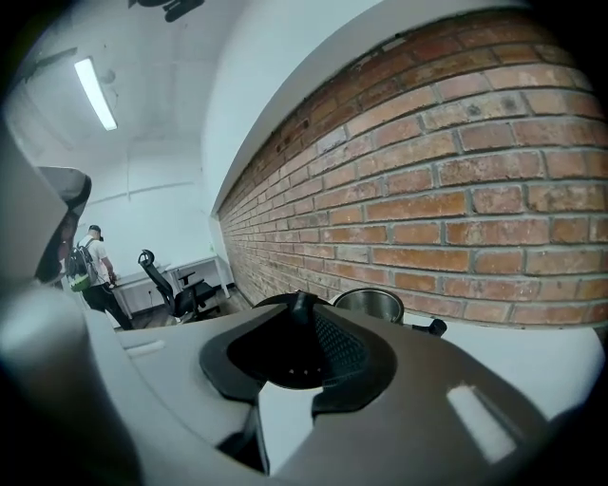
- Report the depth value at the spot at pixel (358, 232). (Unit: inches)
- 15.0in from the camera.
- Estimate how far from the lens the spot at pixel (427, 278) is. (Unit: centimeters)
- Close to 25.8cm.
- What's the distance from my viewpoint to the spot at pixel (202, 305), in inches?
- 56.6in from the camera.
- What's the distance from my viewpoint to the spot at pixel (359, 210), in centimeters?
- Approximately 36.3cm.
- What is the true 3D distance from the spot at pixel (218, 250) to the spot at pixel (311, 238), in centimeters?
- Best guess: 240.6cm.
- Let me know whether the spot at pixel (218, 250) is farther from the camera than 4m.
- No.
